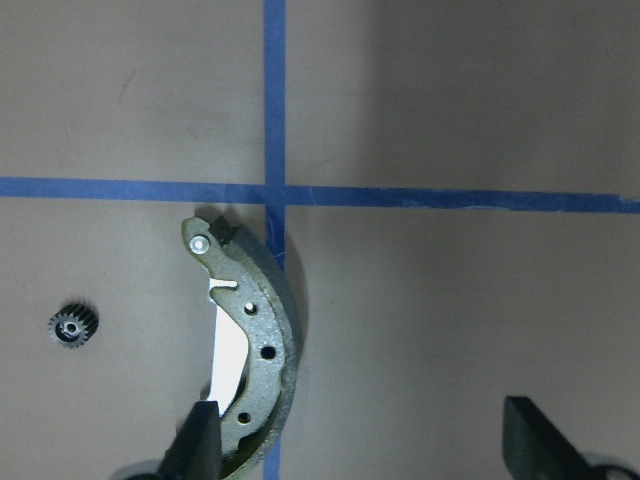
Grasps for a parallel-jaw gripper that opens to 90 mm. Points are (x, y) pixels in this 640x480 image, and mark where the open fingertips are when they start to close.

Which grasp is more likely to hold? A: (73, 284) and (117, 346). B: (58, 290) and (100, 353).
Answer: B

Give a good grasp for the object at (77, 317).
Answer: [[43, 297], [105, 350]]

